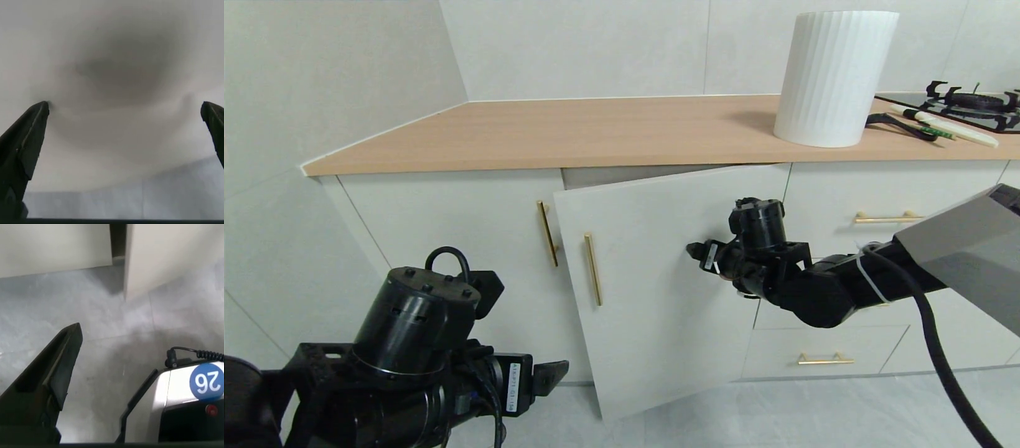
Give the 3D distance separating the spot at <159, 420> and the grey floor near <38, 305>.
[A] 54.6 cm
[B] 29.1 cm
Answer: A
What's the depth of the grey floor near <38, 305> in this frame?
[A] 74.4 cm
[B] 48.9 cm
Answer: A
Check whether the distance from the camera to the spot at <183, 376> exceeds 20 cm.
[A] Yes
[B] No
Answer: A
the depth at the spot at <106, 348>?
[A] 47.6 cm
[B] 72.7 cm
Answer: B
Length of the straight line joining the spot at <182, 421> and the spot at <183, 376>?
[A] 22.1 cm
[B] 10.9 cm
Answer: B
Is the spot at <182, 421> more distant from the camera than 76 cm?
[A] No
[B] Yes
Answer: A
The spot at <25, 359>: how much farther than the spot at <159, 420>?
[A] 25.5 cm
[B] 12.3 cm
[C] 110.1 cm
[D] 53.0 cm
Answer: A
